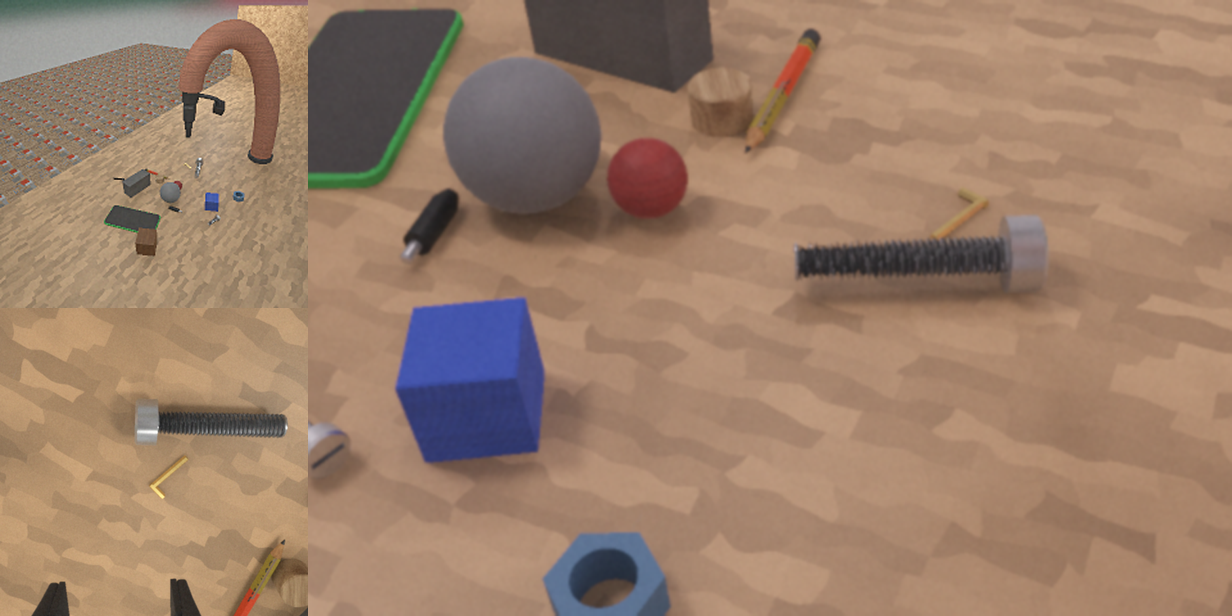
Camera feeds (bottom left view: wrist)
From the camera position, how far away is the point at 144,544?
26.5 cm

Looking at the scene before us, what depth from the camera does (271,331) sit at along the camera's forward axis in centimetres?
21.8

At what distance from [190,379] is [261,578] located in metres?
0.166

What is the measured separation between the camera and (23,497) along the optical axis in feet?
0.815

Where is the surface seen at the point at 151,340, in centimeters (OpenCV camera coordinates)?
(-0.2, -7.9, 21.6)

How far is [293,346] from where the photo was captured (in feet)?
0.726

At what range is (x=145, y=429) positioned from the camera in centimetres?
20.4

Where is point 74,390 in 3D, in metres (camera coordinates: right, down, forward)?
(-0.055, -0.049, 0.224)

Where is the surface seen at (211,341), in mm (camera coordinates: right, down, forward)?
(37, -78, 218)

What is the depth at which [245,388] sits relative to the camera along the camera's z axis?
229 millimetres

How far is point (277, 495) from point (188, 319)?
0.143m

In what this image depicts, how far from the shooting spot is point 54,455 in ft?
0.783

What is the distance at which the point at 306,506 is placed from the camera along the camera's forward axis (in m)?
0.259

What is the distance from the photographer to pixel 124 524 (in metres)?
0.259
